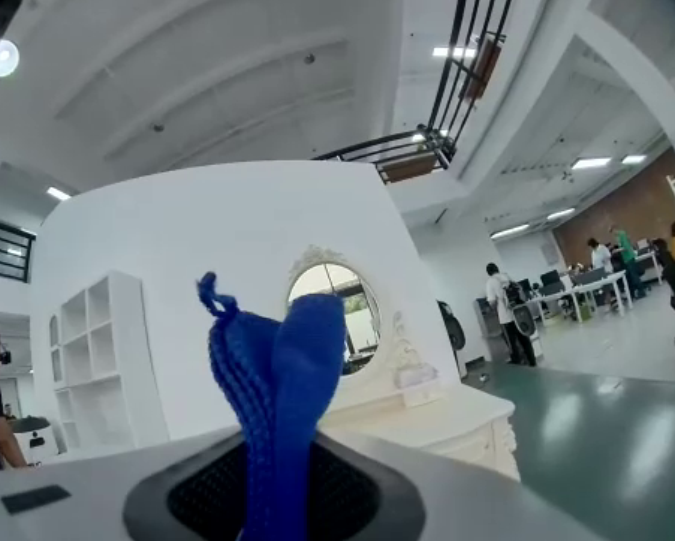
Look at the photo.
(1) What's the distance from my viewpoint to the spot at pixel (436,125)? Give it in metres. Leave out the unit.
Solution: 3.46
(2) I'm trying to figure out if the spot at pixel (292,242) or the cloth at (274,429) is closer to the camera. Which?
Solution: cloth at (274,429)
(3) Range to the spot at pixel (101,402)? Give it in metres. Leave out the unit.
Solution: 0.79
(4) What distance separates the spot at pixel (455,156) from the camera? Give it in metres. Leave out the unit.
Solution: 3.01
